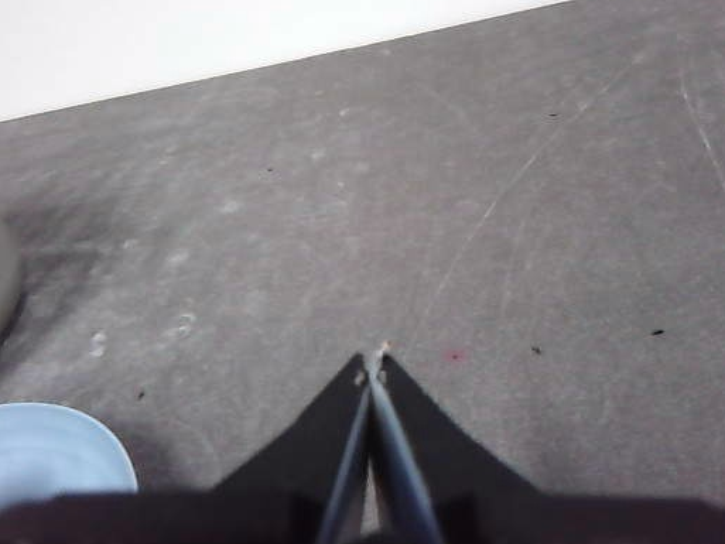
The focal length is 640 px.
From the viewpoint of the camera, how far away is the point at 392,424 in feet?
0.324

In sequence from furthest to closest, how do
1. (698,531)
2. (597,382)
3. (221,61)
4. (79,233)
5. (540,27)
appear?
(221,61) → (540,27) → (79,233) → (597,382) → (698,531)

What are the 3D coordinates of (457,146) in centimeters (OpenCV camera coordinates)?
(7.0, -9.3, 46.8)

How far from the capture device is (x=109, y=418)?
1.040 feet

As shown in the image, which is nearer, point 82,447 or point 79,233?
point 82,447

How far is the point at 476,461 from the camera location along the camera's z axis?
0.088m

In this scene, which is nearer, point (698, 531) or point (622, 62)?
point (698, 531)

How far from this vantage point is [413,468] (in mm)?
86

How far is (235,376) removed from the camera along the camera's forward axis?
0.321 meters

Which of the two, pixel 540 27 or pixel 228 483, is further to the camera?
pixel 540 27

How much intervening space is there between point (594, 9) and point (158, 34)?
0.470 metres

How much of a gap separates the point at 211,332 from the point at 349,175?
0.565 ft

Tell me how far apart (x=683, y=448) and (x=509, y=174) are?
224 millimetres

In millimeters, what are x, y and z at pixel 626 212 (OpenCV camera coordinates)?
(148, -33, 354)

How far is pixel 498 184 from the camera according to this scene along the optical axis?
16.11 inches

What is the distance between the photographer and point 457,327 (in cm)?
31.2

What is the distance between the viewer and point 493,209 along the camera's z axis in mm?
387

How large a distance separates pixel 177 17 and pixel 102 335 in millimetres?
457

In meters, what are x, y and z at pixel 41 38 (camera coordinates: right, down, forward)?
(-0.360, -0.263, 0.716)

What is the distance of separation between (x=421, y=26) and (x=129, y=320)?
0.483 metres

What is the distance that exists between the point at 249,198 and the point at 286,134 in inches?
4.15

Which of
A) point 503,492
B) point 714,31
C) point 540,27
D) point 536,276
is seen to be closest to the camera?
point 503,492

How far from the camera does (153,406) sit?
1.040 feet
